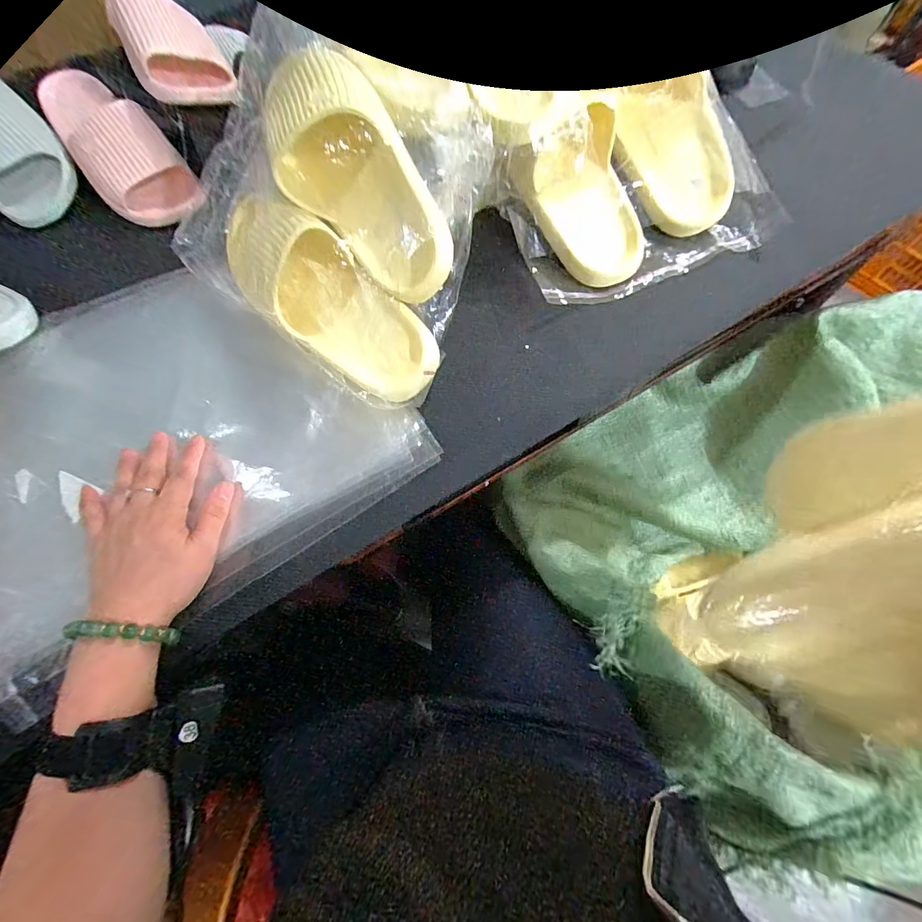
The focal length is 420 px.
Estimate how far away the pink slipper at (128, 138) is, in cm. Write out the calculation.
Edges: (56, 71), (179, 222)
Physical size parallel to the image plane ≈ 24.3 cm
Size in the image = sqrt((179 - 56)^2 + (222 - 71)^2) = 195 px
Distance from the camera = focal length * physical size / size in the image = 420 * 24.3 / 195 = 52.3 cm
